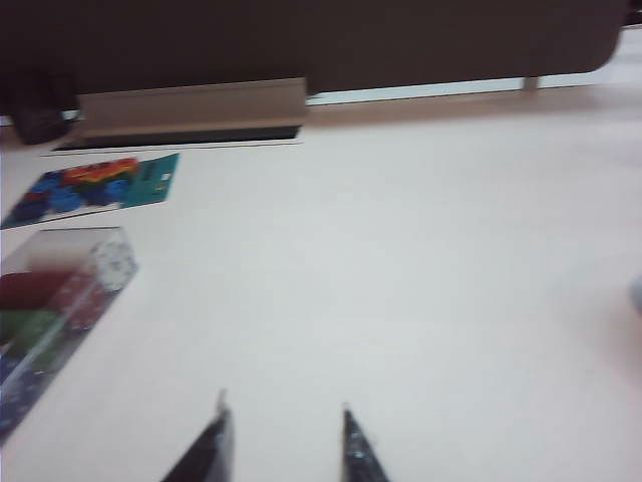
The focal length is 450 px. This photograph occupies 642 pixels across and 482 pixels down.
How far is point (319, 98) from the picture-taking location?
71.2 cm

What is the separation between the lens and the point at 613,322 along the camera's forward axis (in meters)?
0.279

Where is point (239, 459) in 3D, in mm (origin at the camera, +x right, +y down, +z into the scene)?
(-44, 111, 232)

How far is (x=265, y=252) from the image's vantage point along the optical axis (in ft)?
1.268

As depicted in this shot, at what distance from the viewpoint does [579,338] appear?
0.893ft

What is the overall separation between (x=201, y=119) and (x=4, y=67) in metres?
0.347

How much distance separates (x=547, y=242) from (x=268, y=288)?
0.217 meters

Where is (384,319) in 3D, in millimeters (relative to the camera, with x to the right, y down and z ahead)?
(38, 53, 303)

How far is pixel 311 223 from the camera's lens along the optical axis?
41.7 cm

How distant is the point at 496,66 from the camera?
0.634m

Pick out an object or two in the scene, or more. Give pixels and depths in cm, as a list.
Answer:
- colourful card (94, 185): 51.9 cm

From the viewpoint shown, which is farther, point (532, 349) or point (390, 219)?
point (390, 219)

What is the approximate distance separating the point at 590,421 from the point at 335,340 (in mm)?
144

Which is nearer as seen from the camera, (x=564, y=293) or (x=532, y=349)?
(x=532, y=349)

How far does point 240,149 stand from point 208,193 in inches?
4.74

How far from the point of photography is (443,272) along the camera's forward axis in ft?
1.106

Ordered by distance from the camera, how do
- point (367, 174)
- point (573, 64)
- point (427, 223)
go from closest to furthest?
point (427, 223) < point (367, 174) < point (573, 64)

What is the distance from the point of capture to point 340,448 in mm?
232
